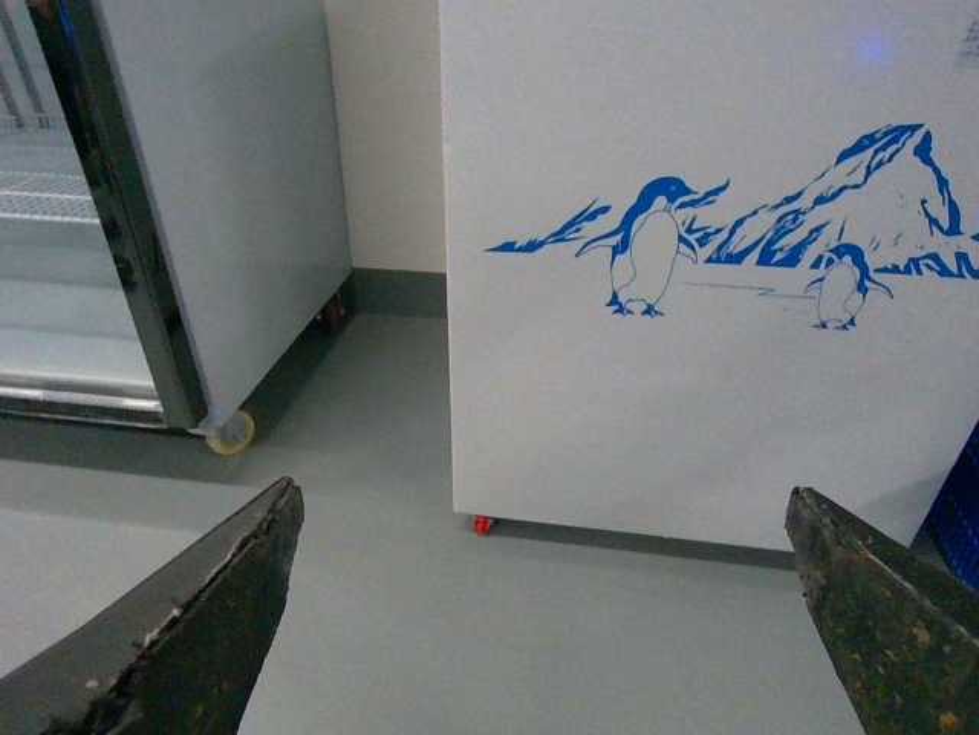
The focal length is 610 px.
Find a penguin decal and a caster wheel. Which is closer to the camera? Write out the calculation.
Penguin decal: at (647, 241), depth ≈ 51.2 cm
Caster wheel: at (236, 435), depth ≈ 90.4 cm
Comparison: 51.2 < 90.4
Answer: penguin decal
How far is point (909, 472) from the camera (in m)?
0.583
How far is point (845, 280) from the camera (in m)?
0.500
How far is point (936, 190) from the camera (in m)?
0.454
